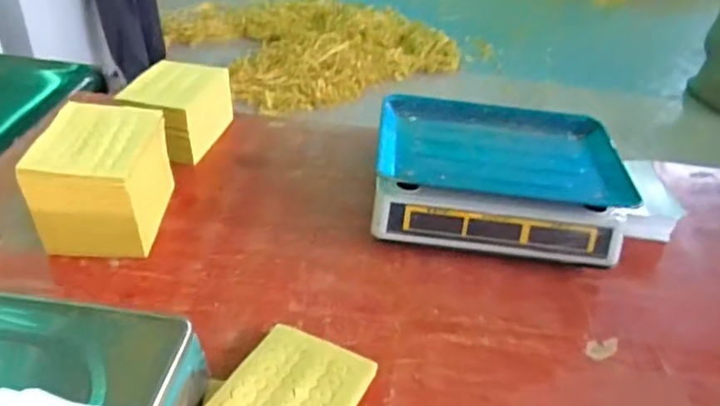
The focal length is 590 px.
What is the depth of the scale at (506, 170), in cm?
84.5
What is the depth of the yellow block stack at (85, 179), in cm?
75.5
